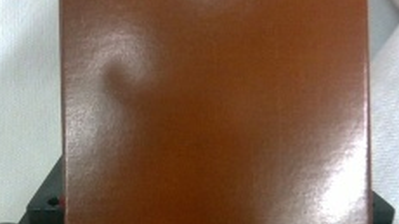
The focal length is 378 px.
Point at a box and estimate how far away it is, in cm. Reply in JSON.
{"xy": [216, 160], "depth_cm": 7.0}
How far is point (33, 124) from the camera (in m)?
0.135
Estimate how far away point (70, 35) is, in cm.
7.0
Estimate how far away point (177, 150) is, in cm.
7.0
